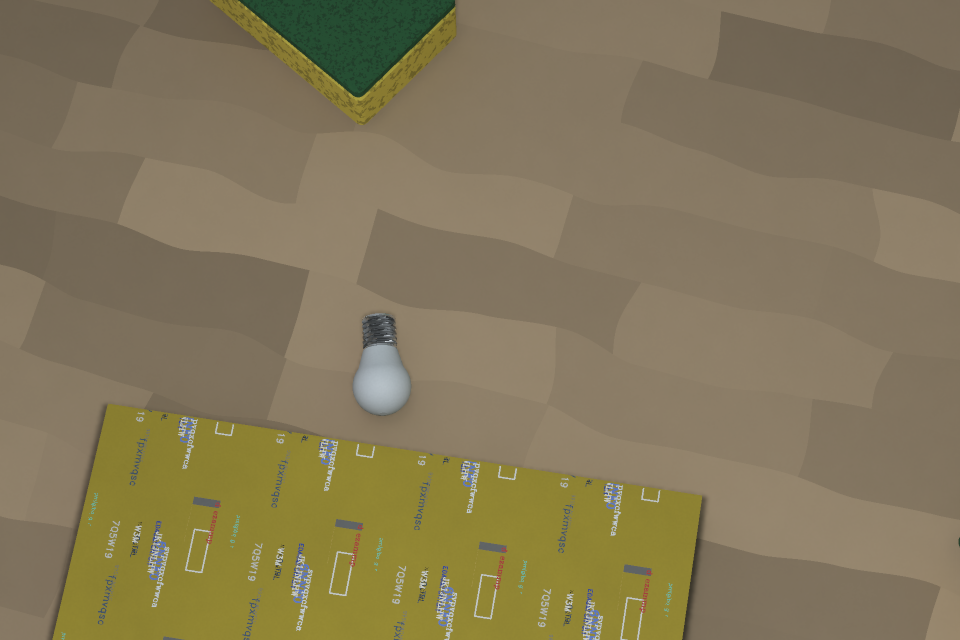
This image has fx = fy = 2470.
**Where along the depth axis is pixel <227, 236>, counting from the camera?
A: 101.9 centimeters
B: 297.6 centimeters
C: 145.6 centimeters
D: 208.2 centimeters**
A

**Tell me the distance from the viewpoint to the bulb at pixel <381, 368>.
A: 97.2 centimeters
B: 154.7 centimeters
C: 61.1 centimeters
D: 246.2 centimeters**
A

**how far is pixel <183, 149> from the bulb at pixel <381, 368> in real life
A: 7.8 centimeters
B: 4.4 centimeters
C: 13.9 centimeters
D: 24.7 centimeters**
C

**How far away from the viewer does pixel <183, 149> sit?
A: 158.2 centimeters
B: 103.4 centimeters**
B

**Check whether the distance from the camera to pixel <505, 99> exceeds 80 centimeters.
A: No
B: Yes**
B

